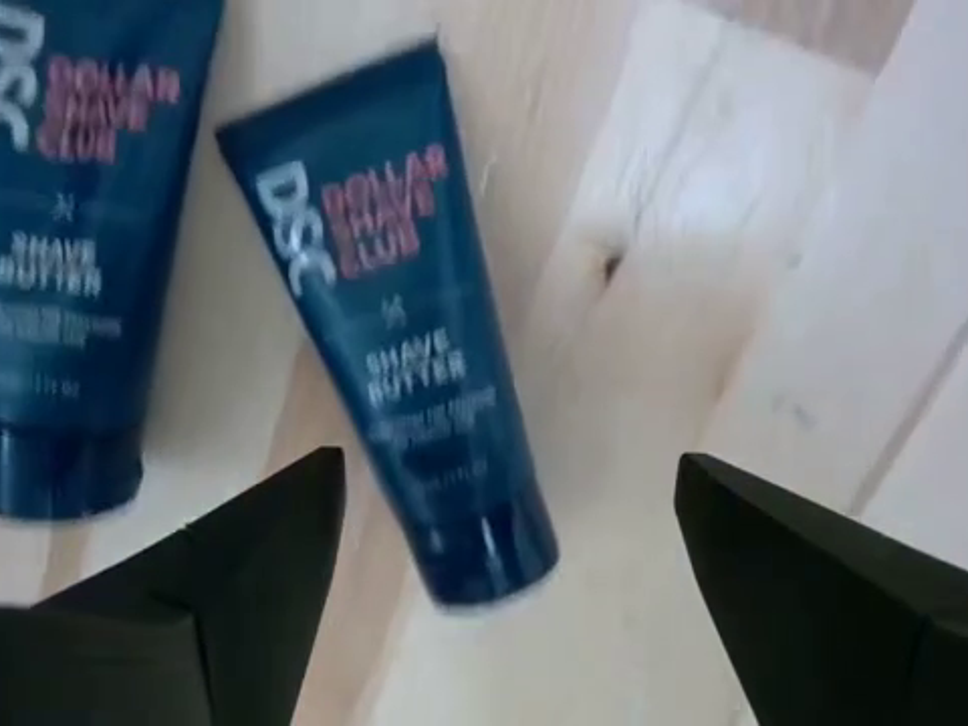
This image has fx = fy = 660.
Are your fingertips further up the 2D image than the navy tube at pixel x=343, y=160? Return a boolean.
False
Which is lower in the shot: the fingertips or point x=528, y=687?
Point x=528, y=687
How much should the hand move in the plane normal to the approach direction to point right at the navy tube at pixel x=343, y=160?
0.029 meters left, then 0.049 meters up
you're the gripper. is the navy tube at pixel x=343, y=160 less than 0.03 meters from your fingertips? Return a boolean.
False
